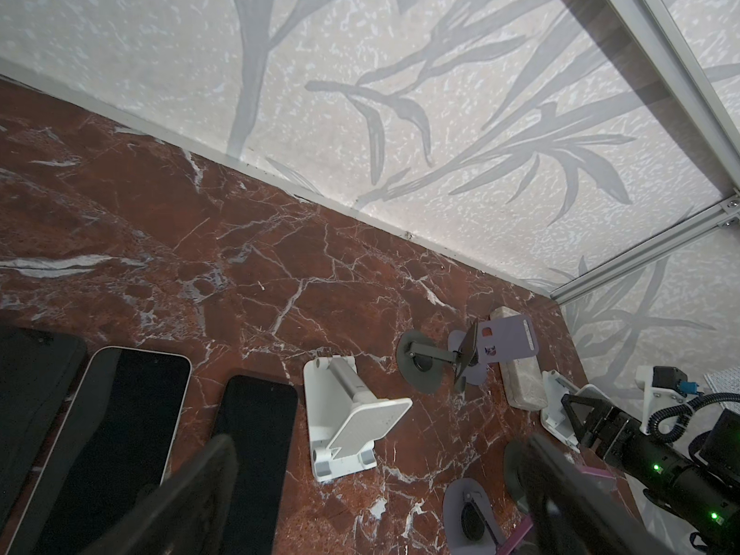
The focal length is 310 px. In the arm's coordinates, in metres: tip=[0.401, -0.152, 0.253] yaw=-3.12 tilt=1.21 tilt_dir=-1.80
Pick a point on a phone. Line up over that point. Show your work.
Phone: pixel (109, 455)
Spot straight below the gripper: (216, 504)
Gap right in the picture ~ -0.082 m
Gap up in the picture ~ 0.025 m
Picture right, in the arm's axes = (cos(yaw), sin(yaw)) = (cos(-3.12), sin(-3.12)) = (-1.000, -0.022)
Picture up, in the arm's axes = (-sin(yaw), cos(yaw)) = (0.022, -1.000)
Move = gap right * picture right + gap up * picture up = -0.082 * (-1.000, -0.022) + 0.025 * (0.022, -1.000) = (0.083, -0.023) m
Target = tip + move = (0.401, -0.152) + (0.083, -0.023) = (0.484, -0.175) m
Distance to move = sqrt(0.083**2 + (-0.023)**2) = 0.086 m
Already lined up (within 0.02 m)? 0.086 >= 0.02, so no
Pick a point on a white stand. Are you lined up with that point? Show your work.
White stand: pixel (350, 419)
Spot straight below the gripper: (216, 504)
Gap right in the picture ~ 0.070 m
Gap up in the picture ~ 0.051 m
Picture right, in the arm's axes = (cos(yaw), sin(yaw)) = (cos(-3.12), sin(-3.12)) = (-1.000, -0.022)
Picture up, in the arm's axes = (-sin(yaw), cos(yaw)) = (0.022, -1.000)
Move = gap right * picture right + gap up * picture up = 0.070 * (-1.000, -0.022) + 0.051 * (0.022, -1.000) = (-0.069, -0.053) m
Target = tip + move = (0.401, -0.152) + (-0.069, -0.053) = (0.332, -0.205) m
Distance to move = sqrt((-0.069)**2 + (-0.053)**2) = 0.087 m
Lined up (within 0.02 m)? 0.087 >= 0.02, so no
